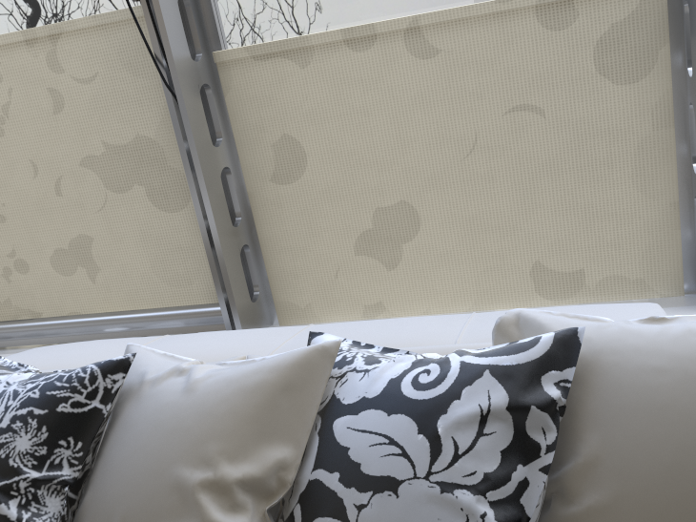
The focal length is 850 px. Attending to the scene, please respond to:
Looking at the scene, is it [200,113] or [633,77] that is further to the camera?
[200,113]

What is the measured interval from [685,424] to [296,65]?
1862 millimetres

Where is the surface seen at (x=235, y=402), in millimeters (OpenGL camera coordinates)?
(-206, -257, -1533)

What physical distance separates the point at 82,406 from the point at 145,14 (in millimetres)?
1516

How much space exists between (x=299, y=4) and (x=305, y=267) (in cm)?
93

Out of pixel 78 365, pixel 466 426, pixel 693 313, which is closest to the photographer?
pixel 466 426

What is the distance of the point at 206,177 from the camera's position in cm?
280

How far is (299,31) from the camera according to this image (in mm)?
2833

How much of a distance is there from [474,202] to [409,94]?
42 centimetres

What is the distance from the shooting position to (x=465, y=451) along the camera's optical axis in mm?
1364

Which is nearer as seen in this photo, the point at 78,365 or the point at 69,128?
the point at 78,365

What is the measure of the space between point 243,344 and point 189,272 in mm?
1120

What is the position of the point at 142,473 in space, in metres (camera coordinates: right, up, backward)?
(-0.37, -0.38, -1.51)

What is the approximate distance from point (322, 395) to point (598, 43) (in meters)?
1.59

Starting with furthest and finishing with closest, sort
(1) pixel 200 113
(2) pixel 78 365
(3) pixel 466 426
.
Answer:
1. (1) pixel 200 113
2. (2) pixel 78 365
3. (3) pixel 466 426

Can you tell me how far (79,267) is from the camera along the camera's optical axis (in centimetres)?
332

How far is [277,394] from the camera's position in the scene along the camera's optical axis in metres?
1.54

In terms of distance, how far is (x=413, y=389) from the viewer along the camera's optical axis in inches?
57.2

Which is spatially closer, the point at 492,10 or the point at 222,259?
the point at 492,10

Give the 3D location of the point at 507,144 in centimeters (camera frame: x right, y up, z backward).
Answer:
(52, 38, -277)

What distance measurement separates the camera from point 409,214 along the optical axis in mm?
2933

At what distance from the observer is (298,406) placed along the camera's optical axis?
5.07ft

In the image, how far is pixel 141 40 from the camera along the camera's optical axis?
9.49 feet
